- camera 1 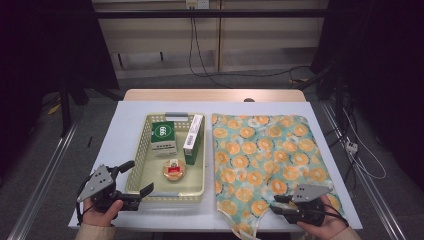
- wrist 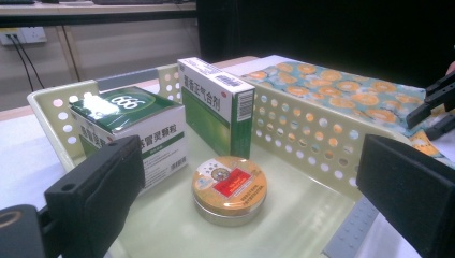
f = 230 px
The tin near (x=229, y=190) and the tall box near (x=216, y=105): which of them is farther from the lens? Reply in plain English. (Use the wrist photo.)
The tall box is more distant.
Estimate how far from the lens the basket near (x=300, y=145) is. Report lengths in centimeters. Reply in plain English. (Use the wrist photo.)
Looks like 26.0 cm.
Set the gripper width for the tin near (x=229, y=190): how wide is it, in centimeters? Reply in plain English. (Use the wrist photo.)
Something like 6.7 cm.
